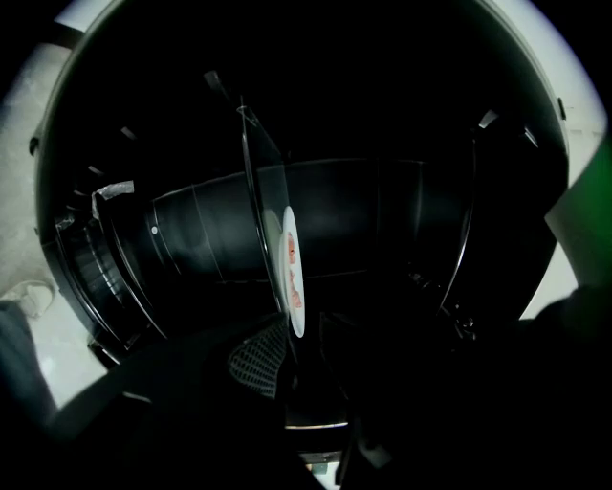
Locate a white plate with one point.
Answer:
(291,272)

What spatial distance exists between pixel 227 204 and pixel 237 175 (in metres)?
0.07

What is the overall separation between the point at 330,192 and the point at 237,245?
0.26m

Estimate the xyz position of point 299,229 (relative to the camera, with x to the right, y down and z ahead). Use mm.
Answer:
(-16, -35, 328)

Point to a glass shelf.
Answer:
(254, 182)

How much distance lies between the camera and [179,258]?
0.36 meters

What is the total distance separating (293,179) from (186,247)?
353 millimetres

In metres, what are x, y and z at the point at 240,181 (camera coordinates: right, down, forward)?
(-0.145, -0.138, 0.285)

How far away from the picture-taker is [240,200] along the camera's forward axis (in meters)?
0.30

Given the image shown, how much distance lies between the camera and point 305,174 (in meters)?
0.28

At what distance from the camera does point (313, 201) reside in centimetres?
30.4

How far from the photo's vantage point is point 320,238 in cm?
33.8

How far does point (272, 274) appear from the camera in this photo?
0.11 metres

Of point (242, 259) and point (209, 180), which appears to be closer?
point (209, 180)

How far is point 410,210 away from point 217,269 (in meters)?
0.54

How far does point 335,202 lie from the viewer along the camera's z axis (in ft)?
1.00

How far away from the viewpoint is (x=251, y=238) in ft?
1.11
